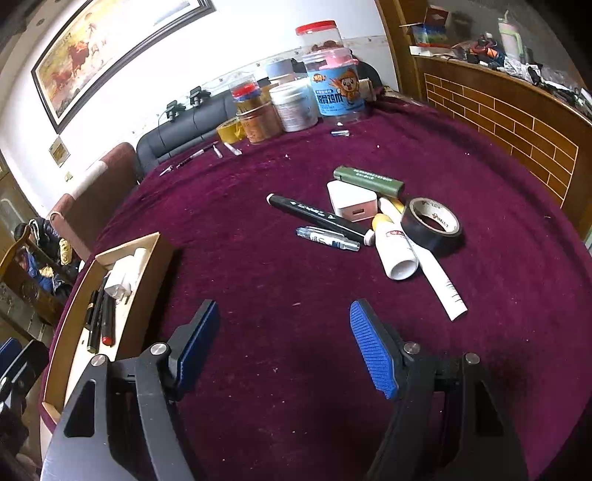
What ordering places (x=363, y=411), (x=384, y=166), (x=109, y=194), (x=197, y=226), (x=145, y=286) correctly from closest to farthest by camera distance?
1. (x=363, y=411)
2. (x=145, y=286)
3. (x=384, y=166)
4. (x=197, y=226)
5. (x=109, y=194)

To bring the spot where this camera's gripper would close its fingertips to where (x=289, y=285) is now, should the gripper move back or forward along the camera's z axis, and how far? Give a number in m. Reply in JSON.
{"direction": "forward", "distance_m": 0.066}

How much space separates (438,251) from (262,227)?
0.19m

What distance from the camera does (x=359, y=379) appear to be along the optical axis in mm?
124

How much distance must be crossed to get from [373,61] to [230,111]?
1.11 m

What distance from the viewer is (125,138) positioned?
144.5 centimetres

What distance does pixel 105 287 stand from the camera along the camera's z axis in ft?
0.80

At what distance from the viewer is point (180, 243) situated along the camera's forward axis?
0.30m

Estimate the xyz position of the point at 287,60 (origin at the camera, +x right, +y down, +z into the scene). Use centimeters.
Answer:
(0.7, -44.1, 42.3)

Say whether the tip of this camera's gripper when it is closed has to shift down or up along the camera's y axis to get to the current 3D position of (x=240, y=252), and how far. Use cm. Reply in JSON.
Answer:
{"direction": "up", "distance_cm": 2.5}

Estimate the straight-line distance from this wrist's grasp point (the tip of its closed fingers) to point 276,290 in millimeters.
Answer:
69

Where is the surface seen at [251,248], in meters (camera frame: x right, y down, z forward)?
(-0.036, 0.006, 0.244)

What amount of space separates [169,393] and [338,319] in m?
0.13

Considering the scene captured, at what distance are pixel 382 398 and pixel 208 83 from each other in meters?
1.82

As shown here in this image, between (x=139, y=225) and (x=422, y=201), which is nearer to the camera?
(x=422, y=201)

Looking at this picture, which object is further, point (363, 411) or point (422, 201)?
point (422, 201)

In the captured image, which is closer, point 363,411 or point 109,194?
point 363,411

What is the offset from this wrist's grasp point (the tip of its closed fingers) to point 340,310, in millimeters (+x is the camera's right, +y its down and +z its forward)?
(41, 15, 35)

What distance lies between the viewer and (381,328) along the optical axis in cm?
8.2

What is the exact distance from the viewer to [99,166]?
3.736ft

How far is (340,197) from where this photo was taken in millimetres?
219

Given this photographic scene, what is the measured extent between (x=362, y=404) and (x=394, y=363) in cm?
8.0

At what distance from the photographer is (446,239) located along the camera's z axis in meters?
0.14

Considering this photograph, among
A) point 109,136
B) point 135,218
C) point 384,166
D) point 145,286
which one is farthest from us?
point 109,136

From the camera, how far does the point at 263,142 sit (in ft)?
1.50

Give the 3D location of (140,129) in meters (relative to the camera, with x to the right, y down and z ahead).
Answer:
(-1.185, -0.929, 1.428)

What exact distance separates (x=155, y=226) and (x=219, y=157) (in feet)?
0.74
